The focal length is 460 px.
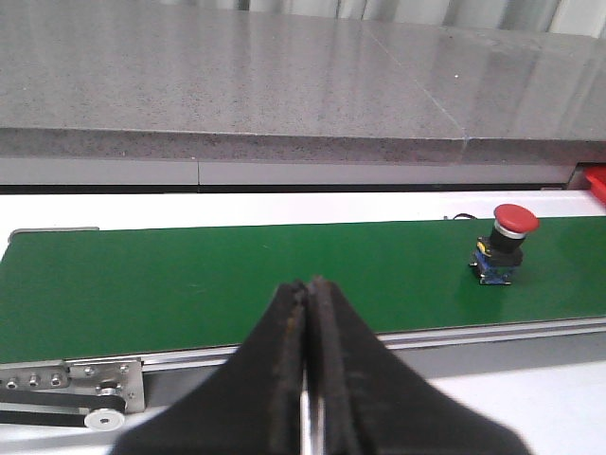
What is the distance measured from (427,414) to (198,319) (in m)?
0.338

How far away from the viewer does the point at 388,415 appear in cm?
6.1

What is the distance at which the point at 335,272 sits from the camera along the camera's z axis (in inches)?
17.31

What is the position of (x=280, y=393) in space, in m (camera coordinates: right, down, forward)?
(-0.003, 0.027, 0.066)

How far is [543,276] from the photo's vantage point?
46.4 centimetres

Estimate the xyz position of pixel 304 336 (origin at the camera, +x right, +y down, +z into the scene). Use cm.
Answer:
(0.0, 2.8, 10.1)

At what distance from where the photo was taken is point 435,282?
0.442 metres

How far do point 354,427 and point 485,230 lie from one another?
496mm

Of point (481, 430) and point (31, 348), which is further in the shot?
point (31, 348)

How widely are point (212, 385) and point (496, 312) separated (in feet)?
1.315

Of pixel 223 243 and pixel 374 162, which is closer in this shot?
pixel 223 243

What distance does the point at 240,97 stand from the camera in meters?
0.693

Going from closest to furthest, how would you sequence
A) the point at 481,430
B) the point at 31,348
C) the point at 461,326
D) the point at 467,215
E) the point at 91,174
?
the point at 481,430
the point at 31,348
the point at 461,326
the point at 91,174
the point at 467,215

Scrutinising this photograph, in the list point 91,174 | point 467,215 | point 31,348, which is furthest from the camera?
point 467,215

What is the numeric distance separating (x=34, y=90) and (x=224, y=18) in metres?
0.525

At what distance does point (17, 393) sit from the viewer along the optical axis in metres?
0.321

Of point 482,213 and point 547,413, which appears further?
point 482,213

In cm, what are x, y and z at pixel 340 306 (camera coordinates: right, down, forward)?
(0.8, 2.1, 9.7)

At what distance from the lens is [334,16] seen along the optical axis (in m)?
1.172

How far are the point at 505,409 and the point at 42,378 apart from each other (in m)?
0.382

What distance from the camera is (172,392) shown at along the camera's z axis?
1.305ft

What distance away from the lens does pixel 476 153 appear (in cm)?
67.5

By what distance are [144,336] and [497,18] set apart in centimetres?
129.5
